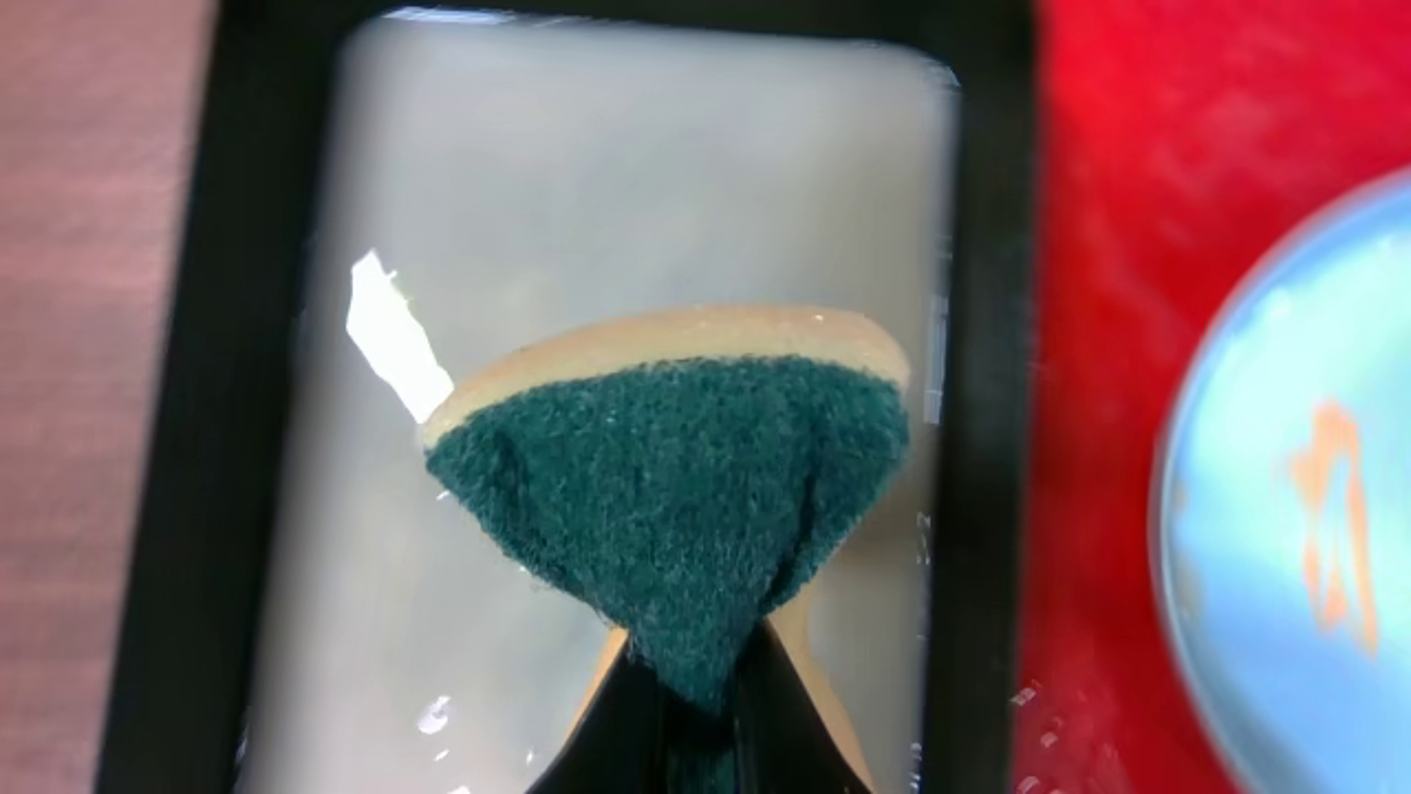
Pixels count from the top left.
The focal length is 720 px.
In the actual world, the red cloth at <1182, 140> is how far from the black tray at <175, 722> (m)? 0.296
